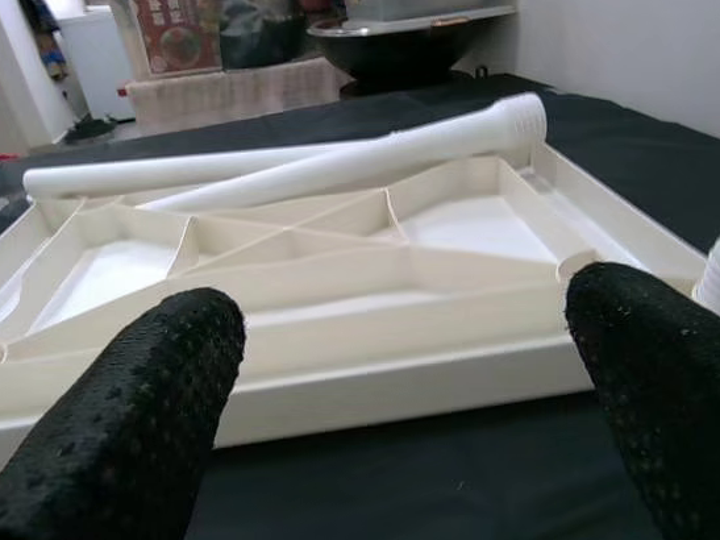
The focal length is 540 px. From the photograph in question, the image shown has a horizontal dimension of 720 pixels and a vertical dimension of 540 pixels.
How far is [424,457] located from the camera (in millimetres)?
228

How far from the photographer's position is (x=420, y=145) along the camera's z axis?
17.48 inches

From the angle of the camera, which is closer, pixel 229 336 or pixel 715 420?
pixel 715 420

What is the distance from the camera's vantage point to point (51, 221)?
0.45 m

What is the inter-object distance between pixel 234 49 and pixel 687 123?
76.4 cm

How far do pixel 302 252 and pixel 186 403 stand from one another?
0.29 m

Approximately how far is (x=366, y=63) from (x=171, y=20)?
0.39 meters

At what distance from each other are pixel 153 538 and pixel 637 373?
0.229 ft

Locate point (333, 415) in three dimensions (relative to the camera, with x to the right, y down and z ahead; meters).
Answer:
(-0.012, 0.064, 0.241)

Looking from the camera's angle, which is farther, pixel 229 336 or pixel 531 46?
pixel 531 46

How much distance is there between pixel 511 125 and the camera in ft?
1.48

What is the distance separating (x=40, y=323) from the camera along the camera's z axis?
33.1cm

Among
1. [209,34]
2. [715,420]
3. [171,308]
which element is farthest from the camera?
[209,34]

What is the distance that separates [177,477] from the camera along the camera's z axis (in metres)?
0.07

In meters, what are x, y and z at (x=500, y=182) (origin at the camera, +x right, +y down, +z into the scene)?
(0.114, -0.072, 0.436)

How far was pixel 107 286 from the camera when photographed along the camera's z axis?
1.212ft

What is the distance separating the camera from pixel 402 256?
336mm
